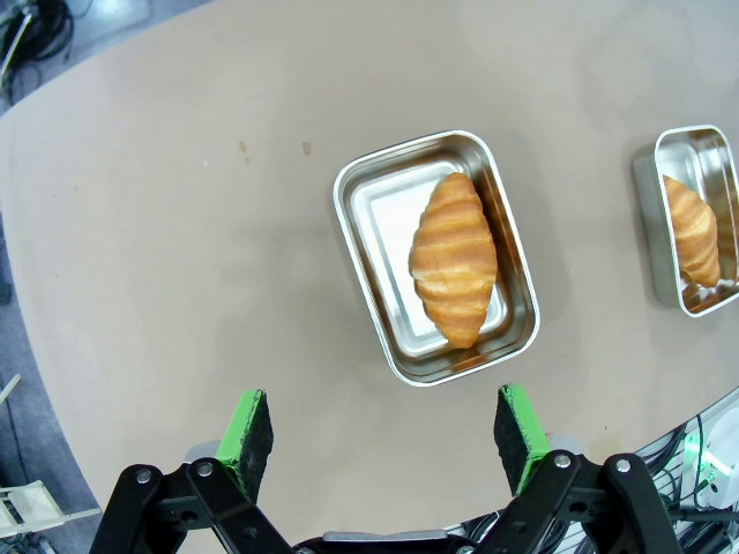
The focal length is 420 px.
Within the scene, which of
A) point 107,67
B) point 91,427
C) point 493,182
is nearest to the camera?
point 493,182

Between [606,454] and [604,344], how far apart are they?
0.134 m

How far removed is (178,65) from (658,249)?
507 mm

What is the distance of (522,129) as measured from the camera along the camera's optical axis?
35.3cm

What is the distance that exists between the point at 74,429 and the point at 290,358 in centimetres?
28.6

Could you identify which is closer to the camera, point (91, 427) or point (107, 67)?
point (107, 67)

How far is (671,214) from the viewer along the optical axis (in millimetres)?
331

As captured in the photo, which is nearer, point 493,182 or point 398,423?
point 493,182

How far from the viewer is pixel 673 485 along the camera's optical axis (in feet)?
1.779

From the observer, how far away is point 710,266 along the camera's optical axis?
0.336 metres

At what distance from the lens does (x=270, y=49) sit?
13.38 inches

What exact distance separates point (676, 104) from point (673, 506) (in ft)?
2.173

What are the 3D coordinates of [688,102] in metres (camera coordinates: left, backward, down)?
(-0.372, -0.352, -0.210)

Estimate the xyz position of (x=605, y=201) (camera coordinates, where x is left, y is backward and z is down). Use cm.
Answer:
(-23.3, -36.2, -8.0)

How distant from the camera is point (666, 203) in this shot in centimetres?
30.8

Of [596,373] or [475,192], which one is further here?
[596,373]

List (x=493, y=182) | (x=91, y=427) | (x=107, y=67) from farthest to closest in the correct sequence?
(x=91, y=427) → (x=107, y=67) → (x=493, y=182)

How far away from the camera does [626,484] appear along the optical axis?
7.8cm

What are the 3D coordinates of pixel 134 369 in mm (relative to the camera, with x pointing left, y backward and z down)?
(236, -370, 87)

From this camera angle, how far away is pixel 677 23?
340 millimetres

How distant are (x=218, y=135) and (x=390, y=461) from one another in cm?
34.9

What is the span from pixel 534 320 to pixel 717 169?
0.291 meters

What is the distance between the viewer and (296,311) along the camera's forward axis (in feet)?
1.204
